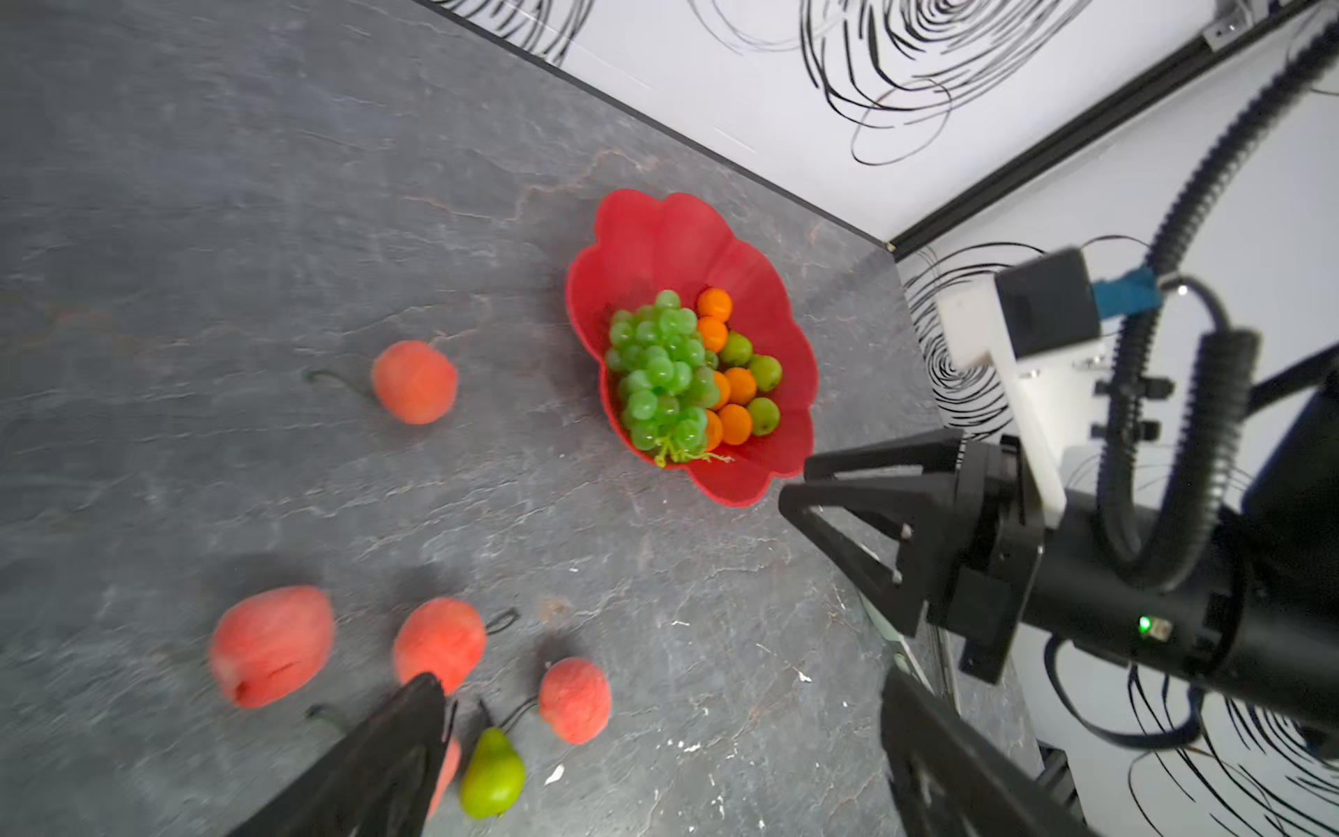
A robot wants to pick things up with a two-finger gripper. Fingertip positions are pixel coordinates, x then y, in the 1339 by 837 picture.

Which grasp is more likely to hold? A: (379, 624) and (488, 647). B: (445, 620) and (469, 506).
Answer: A

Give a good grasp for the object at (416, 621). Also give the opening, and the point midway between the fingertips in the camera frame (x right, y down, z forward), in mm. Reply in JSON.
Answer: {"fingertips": [[418, 707], [451, 579]], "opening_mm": 57, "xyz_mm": [-119, 104, 243]}

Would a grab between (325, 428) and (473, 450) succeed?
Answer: No

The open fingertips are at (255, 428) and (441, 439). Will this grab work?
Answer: No

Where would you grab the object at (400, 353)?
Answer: [[350, 370], [464, 416]]

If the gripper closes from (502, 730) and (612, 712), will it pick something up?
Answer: Yes

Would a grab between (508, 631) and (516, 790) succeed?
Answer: No

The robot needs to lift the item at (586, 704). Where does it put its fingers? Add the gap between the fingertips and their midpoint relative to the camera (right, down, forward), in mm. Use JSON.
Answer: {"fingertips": [[545, 759], [577, 638]], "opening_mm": 59, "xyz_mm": [-59, 147, 271]}

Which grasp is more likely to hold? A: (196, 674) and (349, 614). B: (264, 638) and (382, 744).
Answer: A

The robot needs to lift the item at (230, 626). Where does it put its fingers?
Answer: [[255, 573], [304, 711]]

